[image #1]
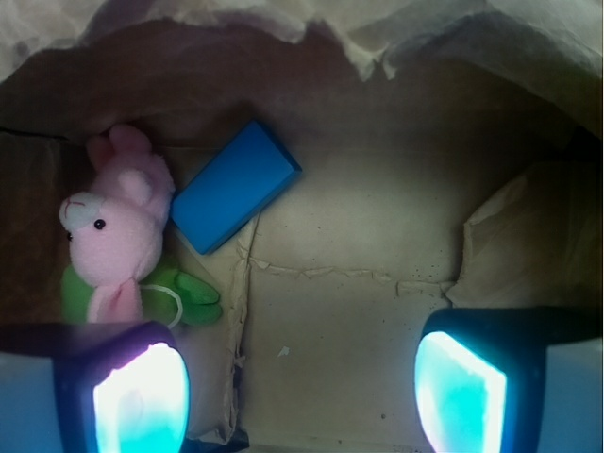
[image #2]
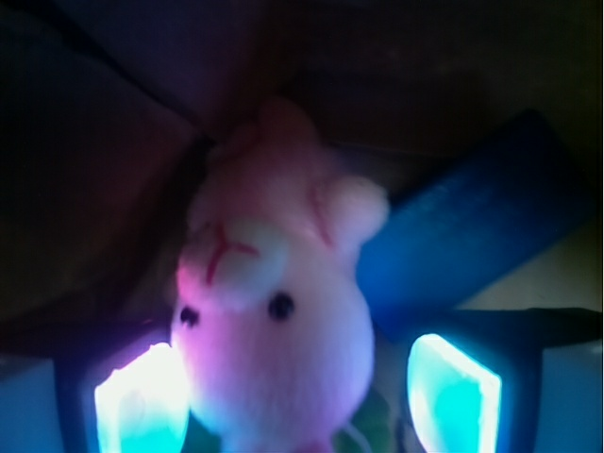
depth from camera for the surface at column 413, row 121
That's 11.0 centimeters.

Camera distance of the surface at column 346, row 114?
About 11.1 centimeters.

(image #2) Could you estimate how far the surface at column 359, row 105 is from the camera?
Approximately 11.1 centimeters.

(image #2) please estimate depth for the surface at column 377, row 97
Close to 11.0 centimeters.

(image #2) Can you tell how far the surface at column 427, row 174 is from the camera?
The surface at column 427, row 174 sits about 10.9 centimeters away.

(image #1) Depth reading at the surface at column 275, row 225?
Close to 18.6 centimeters.

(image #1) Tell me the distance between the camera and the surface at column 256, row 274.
Depth: 19.0 centimeters.

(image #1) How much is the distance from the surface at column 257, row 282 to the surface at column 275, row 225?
That's roughly 3.7 centimeters.

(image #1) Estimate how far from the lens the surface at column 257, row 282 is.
19.0 centimeters, roughly.

